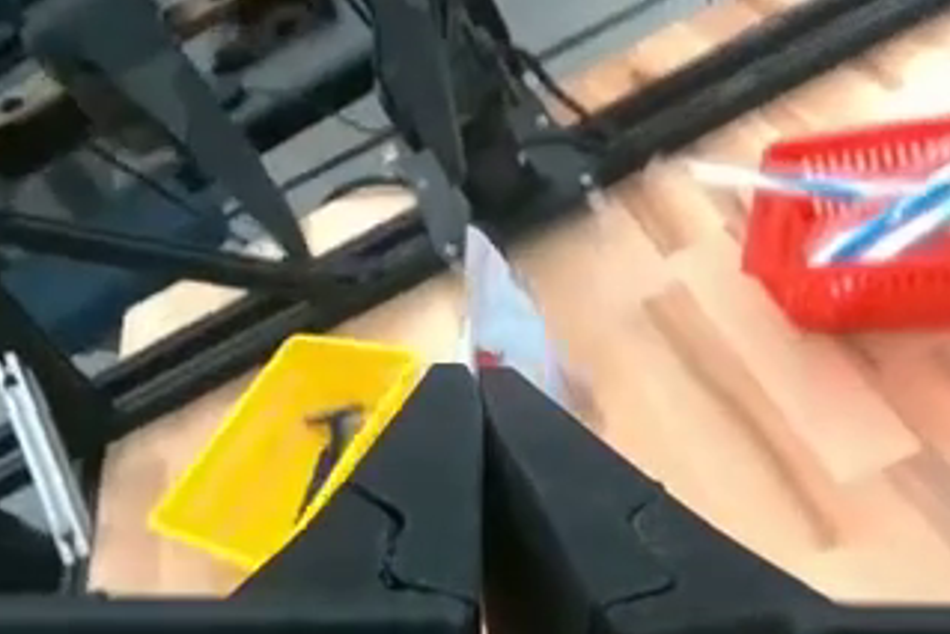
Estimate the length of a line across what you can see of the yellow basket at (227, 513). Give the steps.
Real size ≈ 15.2 cm
Opposite edges: (206, 549), (366, 342)
Size in the image = √((366 − 206)² + (549 − 342)²) = 262 px
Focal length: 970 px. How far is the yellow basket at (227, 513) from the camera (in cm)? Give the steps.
Depth = focal length × real size ÷ size in the image = 970 × 15.2 ÷ 262 = 56.3 cm
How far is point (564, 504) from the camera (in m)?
0.072
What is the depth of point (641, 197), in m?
0.667
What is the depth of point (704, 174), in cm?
53.1
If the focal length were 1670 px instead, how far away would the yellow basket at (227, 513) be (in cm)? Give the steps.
Depth = focal length × real size ÷ size in the image = 1670 × 15.2 ÷ 262 = 96.9 cm
